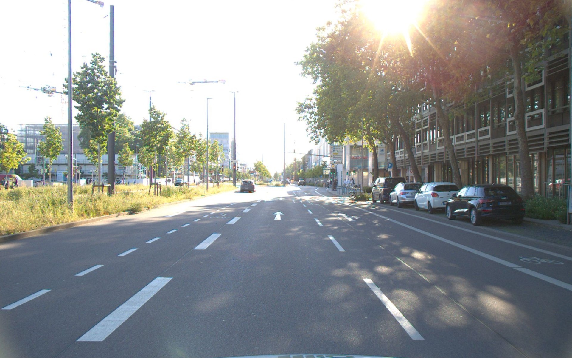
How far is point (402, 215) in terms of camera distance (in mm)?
22012

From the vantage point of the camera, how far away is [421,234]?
14.2 m

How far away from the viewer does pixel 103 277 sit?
283 inches

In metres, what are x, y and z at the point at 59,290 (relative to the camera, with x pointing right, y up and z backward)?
(-3.06, -1.44, -6.36)

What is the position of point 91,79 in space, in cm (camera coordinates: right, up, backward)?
(-811, 374, -1957)

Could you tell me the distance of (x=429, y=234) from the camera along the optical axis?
14.1 m

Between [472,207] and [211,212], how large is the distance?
1085 centimetres

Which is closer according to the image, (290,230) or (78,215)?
(290,230)

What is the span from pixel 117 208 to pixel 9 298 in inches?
504

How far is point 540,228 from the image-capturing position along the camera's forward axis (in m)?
15.6

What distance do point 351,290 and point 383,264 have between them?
2.28 meters

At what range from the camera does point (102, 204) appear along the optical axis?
57.4ft

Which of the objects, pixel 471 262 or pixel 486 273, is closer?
pixel 486 273

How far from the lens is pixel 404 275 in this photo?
7720 mm

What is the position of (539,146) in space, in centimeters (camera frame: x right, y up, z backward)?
(1534, 177, -2971)

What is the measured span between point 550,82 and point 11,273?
3219cm

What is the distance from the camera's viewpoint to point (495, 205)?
1710cm

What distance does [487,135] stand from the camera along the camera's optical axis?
37.2 metres

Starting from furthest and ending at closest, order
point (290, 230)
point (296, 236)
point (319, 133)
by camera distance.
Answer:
point (319, 133) → point (290, 230) → point (296, 236)

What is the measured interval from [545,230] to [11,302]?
14.7m

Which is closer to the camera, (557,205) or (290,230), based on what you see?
(290,230)

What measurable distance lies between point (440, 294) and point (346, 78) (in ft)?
86.2

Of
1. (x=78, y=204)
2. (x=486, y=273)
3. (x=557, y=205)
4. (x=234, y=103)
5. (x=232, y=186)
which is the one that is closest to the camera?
(x=486, y=273)
